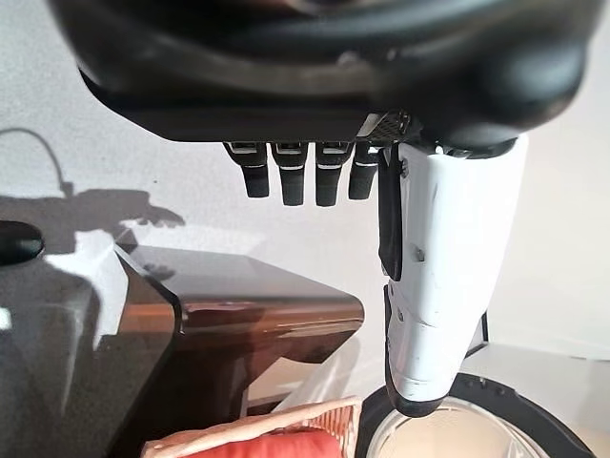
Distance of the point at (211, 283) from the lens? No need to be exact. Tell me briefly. Around 332mm.
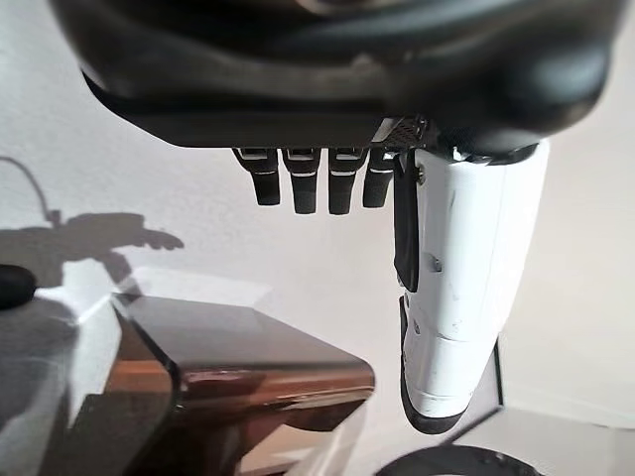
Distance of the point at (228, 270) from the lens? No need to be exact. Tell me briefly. Around 654mm.
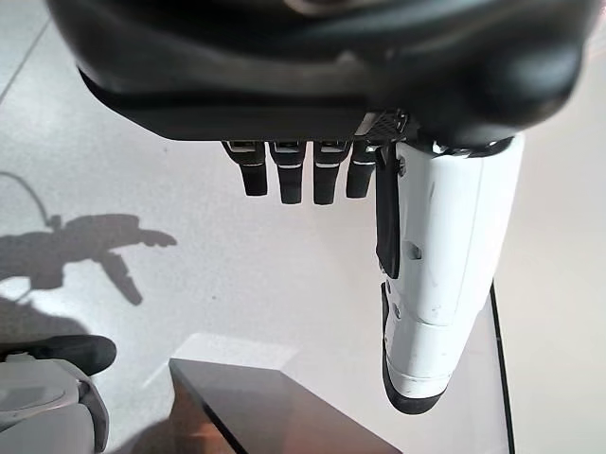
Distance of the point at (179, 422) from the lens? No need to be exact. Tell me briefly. Around 545mm.
